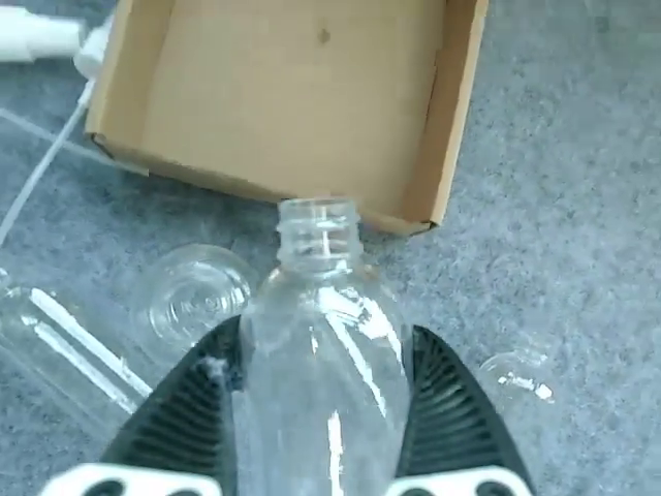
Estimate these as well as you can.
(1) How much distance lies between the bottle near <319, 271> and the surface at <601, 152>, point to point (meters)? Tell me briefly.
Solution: My estimate is 0.228 meters.
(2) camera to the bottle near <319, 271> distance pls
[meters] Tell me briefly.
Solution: Roughly 0.109 meters from the viewpoint.
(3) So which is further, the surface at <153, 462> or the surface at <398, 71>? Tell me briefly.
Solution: It would be the surface at <398, 71>.
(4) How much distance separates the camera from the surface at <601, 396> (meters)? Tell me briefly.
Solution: The surface at <601, 396> sits about 0.251 meters away.
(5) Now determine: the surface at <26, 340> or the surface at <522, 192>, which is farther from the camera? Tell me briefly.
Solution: The surface at <522, 192> is the farther one.
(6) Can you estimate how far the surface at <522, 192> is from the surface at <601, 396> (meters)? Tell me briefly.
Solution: Somewhere around 0.117 meters.
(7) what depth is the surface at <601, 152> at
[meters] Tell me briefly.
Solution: Somewhere near 0.266 meters.
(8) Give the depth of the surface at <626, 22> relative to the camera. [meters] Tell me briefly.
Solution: The camera is 0.277 meters from the surface at <626, 22>.
